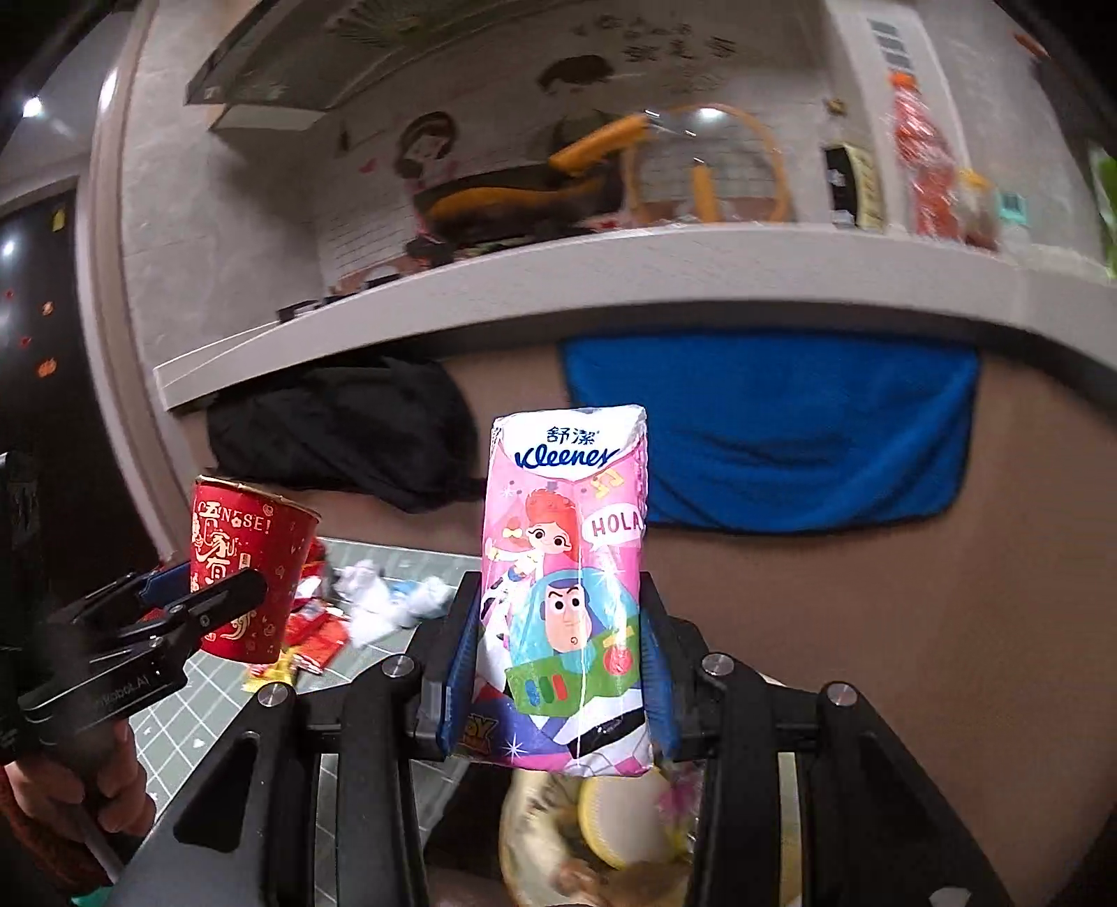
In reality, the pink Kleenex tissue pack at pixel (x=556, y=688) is 0.039 metres wide.
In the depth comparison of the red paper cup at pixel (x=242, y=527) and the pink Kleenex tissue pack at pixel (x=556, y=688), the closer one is the pink Kleenex tissue pack.
